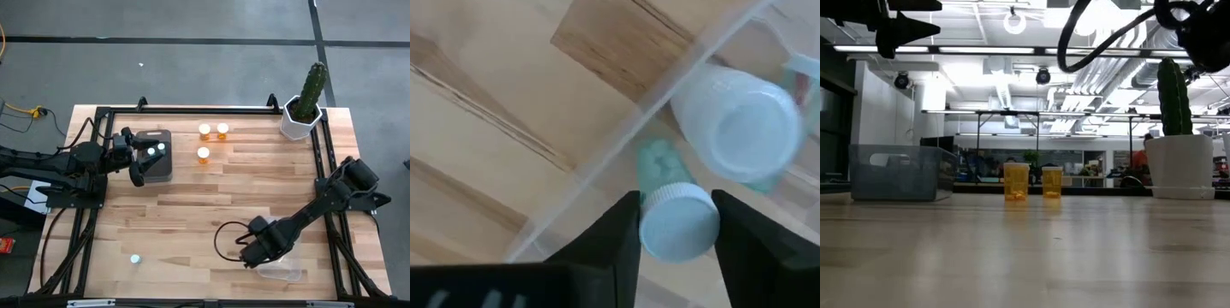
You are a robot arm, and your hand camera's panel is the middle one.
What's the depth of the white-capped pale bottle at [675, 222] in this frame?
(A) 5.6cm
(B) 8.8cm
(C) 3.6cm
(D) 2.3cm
B
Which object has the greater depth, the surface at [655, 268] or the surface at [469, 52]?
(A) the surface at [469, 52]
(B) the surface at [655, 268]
B
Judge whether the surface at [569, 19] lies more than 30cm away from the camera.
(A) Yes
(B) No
B
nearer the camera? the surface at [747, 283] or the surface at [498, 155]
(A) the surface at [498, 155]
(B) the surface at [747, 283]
B
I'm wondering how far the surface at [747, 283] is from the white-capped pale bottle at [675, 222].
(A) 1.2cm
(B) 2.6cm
B
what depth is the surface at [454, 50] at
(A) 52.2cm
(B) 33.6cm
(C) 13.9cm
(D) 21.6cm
C
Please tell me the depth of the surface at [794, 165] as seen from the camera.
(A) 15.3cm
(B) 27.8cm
A
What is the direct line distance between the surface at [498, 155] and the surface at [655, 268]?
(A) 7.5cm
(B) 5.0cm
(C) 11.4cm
C
